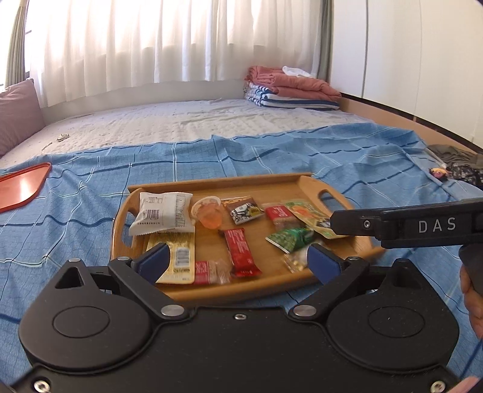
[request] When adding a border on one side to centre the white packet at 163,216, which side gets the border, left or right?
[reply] left
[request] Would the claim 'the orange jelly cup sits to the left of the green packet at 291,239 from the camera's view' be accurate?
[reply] yes
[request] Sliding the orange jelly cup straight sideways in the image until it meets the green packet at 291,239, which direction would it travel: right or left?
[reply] right
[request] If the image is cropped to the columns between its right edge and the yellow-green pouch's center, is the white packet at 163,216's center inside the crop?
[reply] no
